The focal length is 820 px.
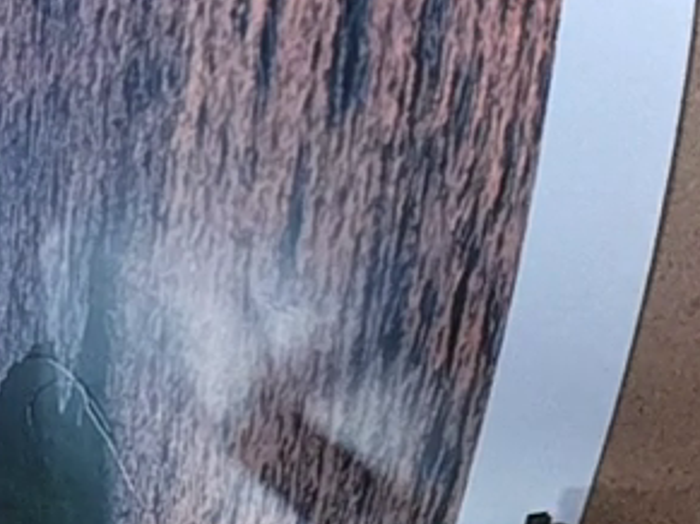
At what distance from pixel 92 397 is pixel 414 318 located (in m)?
0.058

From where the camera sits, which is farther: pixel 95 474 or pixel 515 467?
pixel 95 474

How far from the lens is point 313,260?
0.112 metres

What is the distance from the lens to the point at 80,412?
0.133 meters

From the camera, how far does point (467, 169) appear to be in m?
0.102

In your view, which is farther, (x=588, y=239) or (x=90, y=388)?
(x=90, y=388)

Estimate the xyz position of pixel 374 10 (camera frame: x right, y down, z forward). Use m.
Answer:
(0.003, -0.032, 0.103)

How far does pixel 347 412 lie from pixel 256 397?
0.014m

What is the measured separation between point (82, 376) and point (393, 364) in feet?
0.179

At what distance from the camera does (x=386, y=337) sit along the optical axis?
10.9 centimetres

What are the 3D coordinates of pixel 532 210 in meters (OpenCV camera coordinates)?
(0.022, -0.006, 0.100)

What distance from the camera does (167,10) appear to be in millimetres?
114

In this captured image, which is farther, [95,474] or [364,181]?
[95,474]

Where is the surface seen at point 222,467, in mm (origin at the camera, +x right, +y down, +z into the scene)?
(-19, 32, 123)

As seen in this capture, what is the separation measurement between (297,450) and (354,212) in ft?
0.118

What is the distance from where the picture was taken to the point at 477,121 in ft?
0.329

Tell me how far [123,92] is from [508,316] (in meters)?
0.065

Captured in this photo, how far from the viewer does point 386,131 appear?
105 millimetres

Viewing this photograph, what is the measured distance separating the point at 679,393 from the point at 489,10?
0.172ft

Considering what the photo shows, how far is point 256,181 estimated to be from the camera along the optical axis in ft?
0.371

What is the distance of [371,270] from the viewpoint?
10.9 cm
